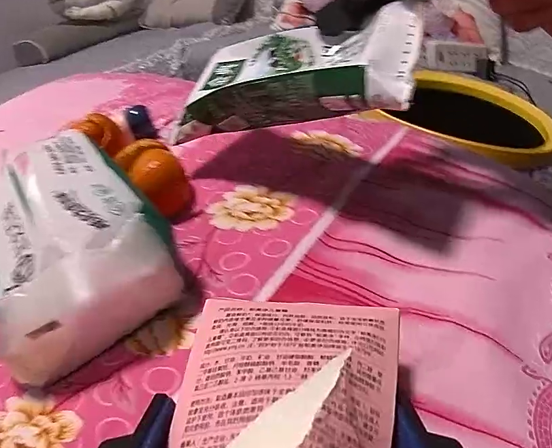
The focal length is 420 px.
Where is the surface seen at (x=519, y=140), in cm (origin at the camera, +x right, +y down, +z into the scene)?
(33.3, -12.8, 50.2)

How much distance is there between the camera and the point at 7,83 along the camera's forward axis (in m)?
1.332

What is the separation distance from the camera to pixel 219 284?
0.622ft

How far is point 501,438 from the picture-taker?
4.46 inches

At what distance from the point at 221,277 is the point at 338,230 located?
65mm

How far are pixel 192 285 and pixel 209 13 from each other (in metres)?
1.740

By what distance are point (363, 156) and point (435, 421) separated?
0.191m

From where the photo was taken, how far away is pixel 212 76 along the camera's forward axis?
0.248 metres

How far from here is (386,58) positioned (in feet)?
0.571

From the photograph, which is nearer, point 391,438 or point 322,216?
point 391,438

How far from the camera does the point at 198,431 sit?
0.094 meters

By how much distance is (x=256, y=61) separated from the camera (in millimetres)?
228

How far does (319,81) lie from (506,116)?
47.4 centimetres

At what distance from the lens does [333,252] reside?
0.201 meters

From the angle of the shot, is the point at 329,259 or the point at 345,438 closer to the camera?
the point at 345,438

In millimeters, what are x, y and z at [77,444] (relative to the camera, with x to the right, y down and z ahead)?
(-74, 78, 125)

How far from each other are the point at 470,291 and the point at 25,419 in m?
0.200

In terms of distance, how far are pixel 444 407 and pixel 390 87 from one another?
5.09 inches

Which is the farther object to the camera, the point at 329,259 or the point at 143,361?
the point at 329,259

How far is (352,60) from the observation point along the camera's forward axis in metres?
0.180

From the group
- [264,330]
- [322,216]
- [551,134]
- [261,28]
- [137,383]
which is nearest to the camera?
[264,330]

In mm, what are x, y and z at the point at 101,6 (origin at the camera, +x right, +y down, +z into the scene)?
(-827, -1082, 1699)

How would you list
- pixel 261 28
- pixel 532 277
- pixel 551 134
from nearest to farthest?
pixel 532 277
pixel 551 134
pixel 261 28
